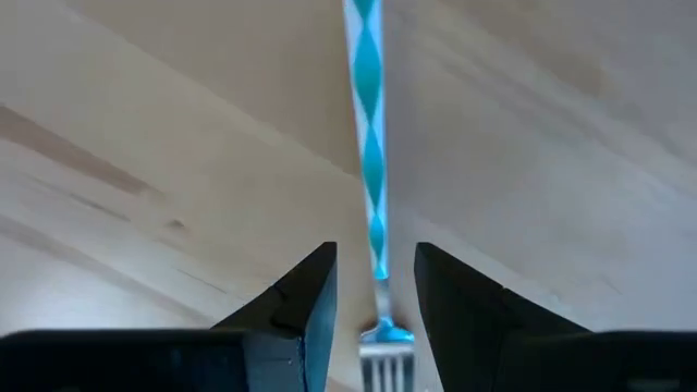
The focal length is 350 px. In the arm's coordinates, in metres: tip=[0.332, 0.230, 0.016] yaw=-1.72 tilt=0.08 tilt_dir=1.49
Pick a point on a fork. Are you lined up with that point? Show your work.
Fork: pixel (370, 163)
Going straight down, the gripper lands at: (383, 228)
Gap right in the image ≈ -0.005 m
Gap up in the image ≈ 0.025 m
Image right, in the arm's axes = (cos(yaw), sin(yaw)) = (cos(-1.72), sin(-1.72)) = (-0.149, -0.989)
Image up, in the arm's axes = (-sin(yaw), cos(yaw)) = (0.989, -0.149)
Move = gap right * image right + gap up * image up = -0.005 * (-0.149, -0.989) + 0.025 * (0.989, -0.149) = (0.025, 0.001) m
New position = tip + move = (0.332, 0.230) + (0.025, 0.001) = (0.357, 0.231) m
Distance to move = sqrt(0.025^2 + 0.001^2) = 0.025 m
Lined up (within 0.02 m)? 0.025 >= 0.02, so no
